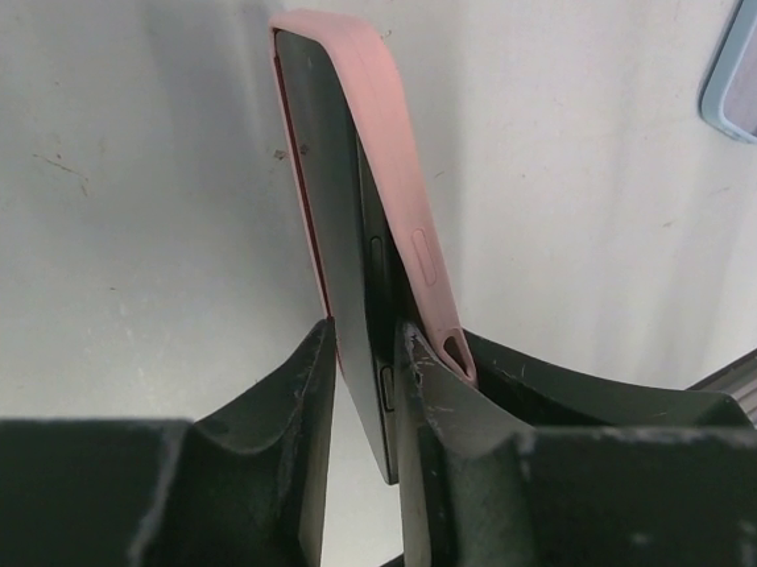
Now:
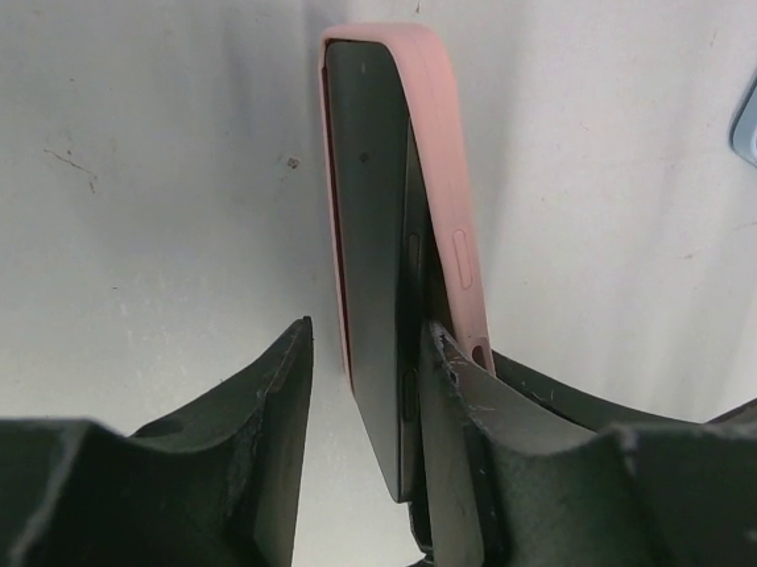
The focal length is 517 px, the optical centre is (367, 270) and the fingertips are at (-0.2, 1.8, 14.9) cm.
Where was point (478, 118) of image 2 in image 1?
[456, 100]
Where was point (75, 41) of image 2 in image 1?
[60, 46]
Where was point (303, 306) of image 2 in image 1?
[299, 298]
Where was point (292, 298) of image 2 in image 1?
[286, 290]
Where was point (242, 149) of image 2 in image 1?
[229, 144]
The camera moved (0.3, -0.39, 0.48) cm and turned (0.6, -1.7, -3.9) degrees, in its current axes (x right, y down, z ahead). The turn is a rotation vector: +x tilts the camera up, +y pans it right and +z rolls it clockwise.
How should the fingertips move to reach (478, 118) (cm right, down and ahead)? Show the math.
Same point in image 1: (456, 100)
Lens distortion: small
Without the rotation = (456, 100) rotated by (-0.6, 1.7, 3.9) degrees = (483, 112)
Disparity in y = 112 − 118 = -6 px, too small to triangulate
Depth ≈ 21.5 cm
Right of the camera = (x − centre x) × depth / focal length = (478 − 367) × 21.5 / 517 = 4.6 cm
Down from the camera = (y − centre y) × depth / focal length = (118 − 270) × 21.5 / 517 = -6.3 cm
Offset = (right, down, depth) − fingertips = (4.6, -6.3, 21.5) − (-0.2, 1.8, 14.9) = (4.8, -8.1, 6.6) cm
Would closing now pinch that exact spot? no
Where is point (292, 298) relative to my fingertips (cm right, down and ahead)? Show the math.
Same point in image 1: (286, 290)
Lens distortion: small
Without the rotation = (286, 290) rotated by (-0.6, 1.7, 3.9) degrees = (300, 290)
Disparity in x = 300 − 292 = 8 px, too small to triangulate
Depth ≈ 20.8 cm
Right of the camera = (x − centre x) × depth / focal length = (292 − 367) × 20.8 / 517 = -3.0 cm
Down from the camera = (y − centre y) × depth / focal length = (298 − 270) × 20.8 / 517 = 1.1 cm
Offset = (right, down, depth) − fingertips = (-3.0, 1.1, 20.8) − (-0.2, 1.8, 14.9) = (-2.8, -0.7, 5.9) cm
Would closing now pinch that exact spot? no
